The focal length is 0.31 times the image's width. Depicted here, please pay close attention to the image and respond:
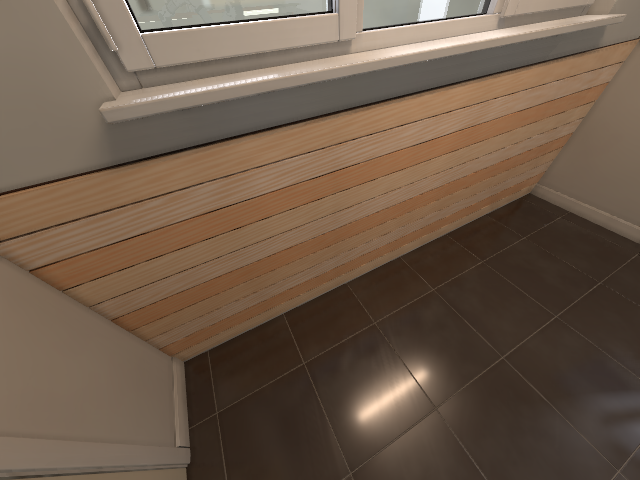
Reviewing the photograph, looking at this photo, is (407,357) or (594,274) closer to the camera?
(407,357)

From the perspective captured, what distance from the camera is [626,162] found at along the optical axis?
1503 millimetres

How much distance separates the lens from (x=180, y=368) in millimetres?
1168

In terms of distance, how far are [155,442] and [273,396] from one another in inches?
18.21

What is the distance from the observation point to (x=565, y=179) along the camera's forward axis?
5.919 ft

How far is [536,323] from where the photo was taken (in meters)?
1.249

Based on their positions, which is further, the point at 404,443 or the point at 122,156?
the point at 404,443

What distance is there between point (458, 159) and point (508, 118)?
326mm

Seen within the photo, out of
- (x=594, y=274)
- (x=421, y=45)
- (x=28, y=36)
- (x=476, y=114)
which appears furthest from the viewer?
(x=594, y=274)

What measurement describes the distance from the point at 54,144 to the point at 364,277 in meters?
1.442

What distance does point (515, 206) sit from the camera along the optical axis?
75.97 inches

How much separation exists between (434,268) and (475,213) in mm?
638

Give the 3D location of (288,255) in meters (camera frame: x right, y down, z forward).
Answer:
(-0.150, 0.074, 1.074)

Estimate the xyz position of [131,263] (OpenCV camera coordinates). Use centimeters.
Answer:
(-62.2, 7.8, 74.4)

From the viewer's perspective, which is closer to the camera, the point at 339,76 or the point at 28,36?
the point at 28,36

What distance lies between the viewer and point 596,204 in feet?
5.580

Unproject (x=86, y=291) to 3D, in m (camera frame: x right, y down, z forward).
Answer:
(-0.760, 0.168, 0.733)

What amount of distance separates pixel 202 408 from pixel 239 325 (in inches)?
15.40

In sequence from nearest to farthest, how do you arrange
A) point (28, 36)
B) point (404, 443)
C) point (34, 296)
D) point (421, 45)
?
point (28, 36)
point (34, 296)
point (421, 45)
point (404, 443)

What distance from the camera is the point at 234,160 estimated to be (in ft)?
2.260

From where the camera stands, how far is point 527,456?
0.898 meters

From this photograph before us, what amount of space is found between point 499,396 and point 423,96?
134.9 cm

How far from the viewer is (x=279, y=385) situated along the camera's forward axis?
112.3cm
